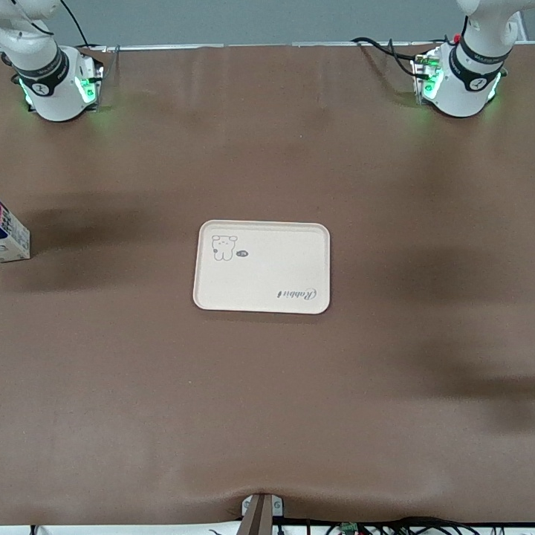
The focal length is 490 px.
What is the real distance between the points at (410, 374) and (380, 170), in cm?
49.7
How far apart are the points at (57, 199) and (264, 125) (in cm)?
55.0
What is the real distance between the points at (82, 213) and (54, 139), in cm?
24.1
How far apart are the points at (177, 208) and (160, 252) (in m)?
0.119
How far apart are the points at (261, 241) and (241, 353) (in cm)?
26.7
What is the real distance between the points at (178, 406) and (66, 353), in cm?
27.7
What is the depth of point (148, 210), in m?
1.184
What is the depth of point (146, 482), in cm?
97.6
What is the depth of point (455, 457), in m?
0.979
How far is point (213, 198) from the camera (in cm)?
119.8
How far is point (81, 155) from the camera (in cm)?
124.9
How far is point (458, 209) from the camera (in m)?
1.170
